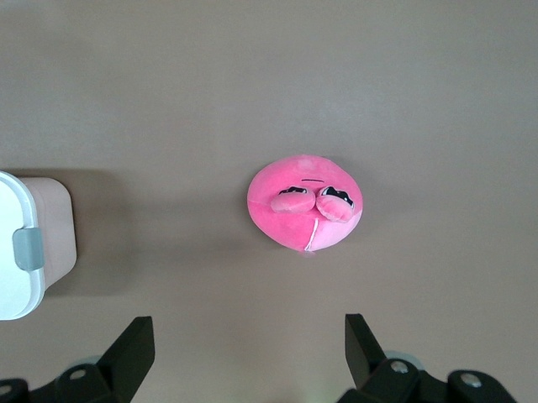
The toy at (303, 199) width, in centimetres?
16.6
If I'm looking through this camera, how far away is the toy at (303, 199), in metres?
0.438
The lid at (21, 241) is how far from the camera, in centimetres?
41.5
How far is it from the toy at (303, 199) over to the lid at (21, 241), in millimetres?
370
